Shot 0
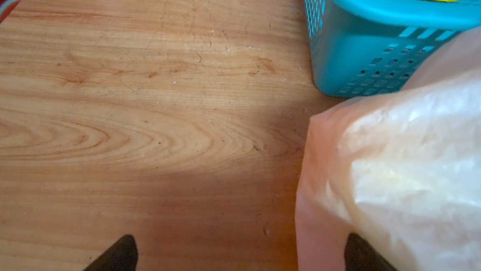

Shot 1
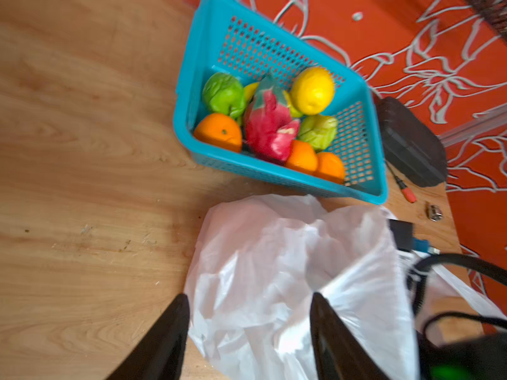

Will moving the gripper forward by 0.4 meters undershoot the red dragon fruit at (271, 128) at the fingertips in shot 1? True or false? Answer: false
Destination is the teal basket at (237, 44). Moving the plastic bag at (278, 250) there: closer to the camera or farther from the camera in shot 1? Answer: farther
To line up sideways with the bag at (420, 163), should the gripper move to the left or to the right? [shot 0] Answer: right
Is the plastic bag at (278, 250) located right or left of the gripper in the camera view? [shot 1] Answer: right
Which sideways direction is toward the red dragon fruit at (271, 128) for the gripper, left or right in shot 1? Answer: right
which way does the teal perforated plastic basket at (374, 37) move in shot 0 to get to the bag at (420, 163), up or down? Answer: down
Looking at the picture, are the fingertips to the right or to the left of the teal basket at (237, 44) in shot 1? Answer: right
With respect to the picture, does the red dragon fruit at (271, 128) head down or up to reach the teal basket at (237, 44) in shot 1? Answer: up
